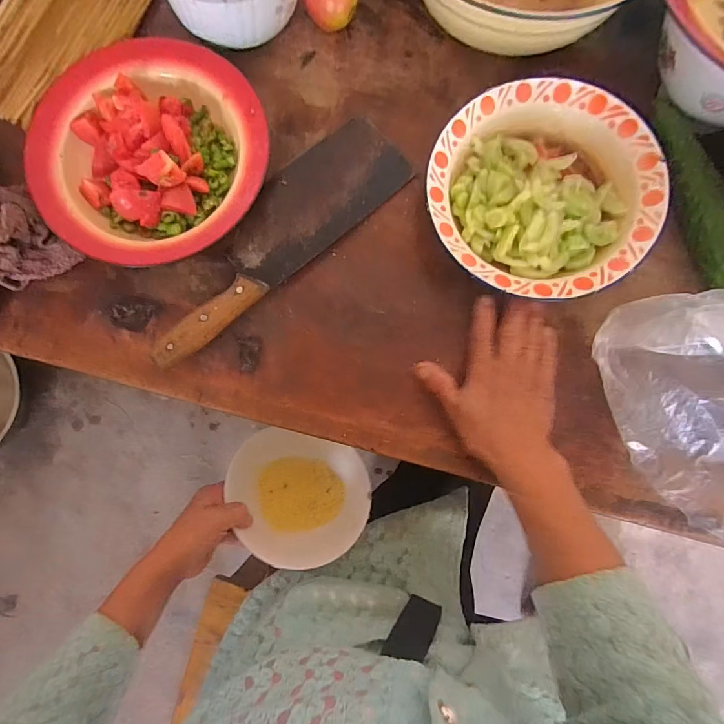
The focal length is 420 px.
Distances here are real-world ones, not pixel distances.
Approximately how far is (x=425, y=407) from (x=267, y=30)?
0.400 m

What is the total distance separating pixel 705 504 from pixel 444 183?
36.6cm

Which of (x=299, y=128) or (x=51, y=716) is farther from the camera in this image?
(x=299, y=128)

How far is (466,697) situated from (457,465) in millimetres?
176

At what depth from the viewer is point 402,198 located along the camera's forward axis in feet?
1.444

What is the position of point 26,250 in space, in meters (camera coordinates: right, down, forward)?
(-0.313, -0.103, 0.375)

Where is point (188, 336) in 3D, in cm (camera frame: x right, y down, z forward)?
(-16.0, -2.2, 37.4)

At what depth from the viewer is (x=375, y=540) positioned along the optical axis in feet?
1.567

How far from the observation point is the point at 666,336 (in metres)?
0.340

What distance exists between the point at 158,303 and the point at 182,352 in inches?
2.53

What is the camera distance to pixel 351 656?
0.924 ft

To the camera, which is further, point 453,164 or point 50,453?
point 50,453

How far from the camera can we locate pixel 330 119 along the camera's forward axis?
0.457 metres

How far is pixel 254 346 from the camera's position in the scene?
400 millimetres

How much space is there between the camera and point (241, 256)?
40.8cm

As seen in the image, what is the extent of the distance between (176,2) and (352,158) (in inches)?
8.29

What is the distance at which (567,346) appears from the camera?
1.367 ft

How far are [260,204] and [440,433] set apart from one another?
0.280 m

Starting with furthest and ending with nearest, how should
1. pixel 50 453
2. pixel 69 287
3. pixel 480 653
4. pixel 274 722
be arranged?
pixel 50 453 → pixel 69 287 → pixel 480 653 → pixel 274 722

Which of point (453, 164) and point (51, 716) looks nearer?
point (51, 716)

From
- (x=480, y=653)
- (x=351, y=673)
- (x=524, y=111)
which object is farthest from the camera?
(x=524, y=111)

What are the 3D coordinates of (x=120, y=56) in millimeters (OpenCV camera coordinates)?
(-234, -291, 411)

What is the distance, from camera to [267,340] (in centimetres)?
40.2
